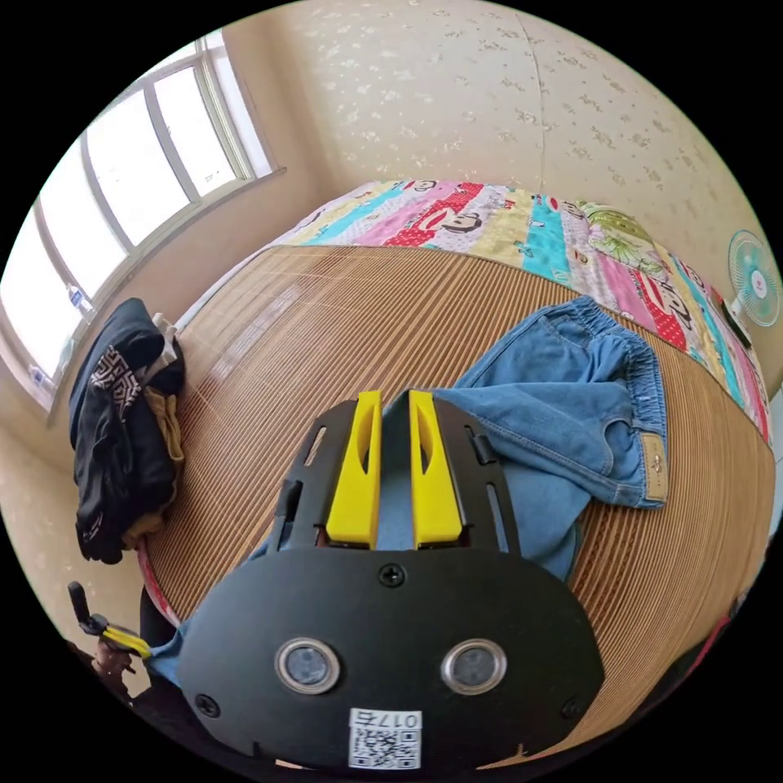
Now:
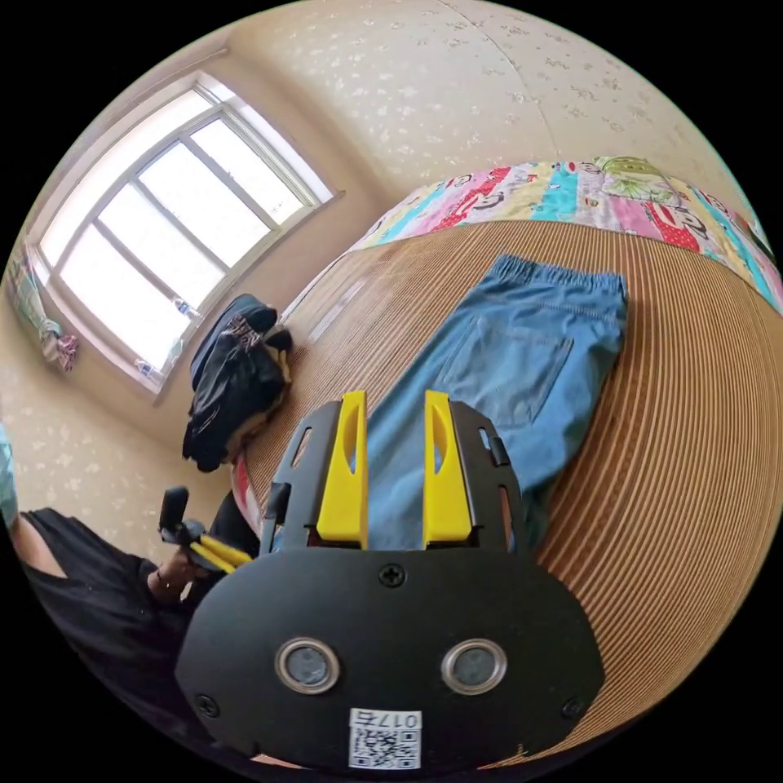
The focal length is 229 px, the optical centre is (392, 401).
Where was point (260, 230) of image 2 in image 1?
[179, 201]
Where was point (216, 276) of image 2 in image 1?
[118, 257]
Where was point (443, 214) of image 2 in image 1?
[401, 223]
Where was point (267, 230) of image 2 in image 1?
[186, 202]
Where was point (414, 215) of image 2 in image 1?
[362, 215]
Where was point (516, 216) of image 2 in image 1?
[501, 256]
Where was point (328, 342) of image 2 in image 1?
[230, 403]
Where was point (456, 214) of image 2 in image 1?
[419, 229]
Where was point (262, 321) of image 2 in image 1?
[144, 351]
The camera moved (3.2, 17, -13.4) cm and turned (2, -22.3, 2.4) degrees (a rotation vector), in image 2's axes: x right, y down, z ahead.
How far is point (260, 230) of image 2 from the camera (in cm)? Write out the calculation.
Match in image 1: (179, 201)
Lens distortion: too large to triangulate
Estimated depth ~ 117.6 cm
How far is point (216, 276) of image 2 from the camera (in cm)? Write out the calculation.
Match in image 1: (118, 257)
Lens distortion: too large to triangulate
Estimated depth ~ 111.7 cm
